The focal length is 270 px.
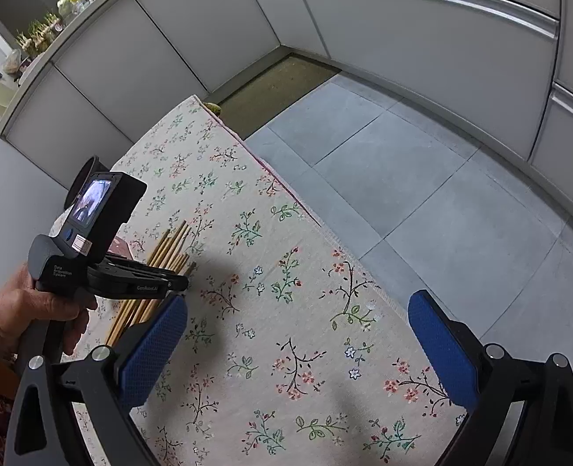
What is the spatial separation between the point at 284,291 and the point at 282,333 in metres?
0.040

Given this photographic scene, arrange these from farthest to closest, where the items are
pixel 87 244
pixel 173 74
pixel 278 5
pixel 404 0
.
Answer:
pixel 173 74
pixel 278 5
pixel 404 0
pixel 87 244

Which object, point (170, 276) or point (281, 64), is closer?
point (170, 276)

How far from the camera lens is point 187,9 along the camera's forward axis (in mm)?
742

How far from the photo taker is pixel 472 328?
407 mm

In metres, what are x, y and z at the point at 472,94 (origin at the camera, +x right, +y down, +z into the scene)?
(0.386, -0.285, 0.413)

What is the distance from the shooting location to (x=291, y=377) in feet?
0.696

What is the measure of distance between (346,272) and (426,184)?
0.460m

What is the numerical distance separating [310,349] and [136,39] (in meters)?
1.160

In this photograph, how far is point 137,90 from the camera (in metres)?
0.888

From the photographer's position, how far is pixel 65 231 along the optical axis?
0.574 ft

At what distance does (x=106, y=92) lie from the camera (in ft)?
2.671

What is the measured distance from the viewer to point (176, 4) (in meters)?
0.707

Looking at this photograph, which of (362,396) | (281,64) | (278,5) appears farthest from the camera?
(281,64)

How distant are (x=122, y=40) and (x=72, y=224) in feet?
3.317

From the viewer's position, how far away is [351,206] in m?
0.634

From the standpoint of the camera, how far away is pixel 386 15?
436 mm

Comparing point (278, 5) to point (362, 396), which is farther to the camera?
point (278, 5)

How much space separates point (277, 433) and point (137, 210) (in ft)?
1.395

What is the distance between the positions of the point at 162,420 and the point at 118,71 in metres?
1.142

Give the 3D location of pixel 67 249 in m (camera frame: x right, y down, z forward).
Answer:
(-0.162, 0.014, 0.152)

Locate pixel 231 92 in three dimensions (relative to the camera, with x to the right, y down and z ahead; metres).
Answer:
(-0.262, -0.641, 1.119)

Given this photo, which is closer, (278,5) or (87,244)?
(87,244)
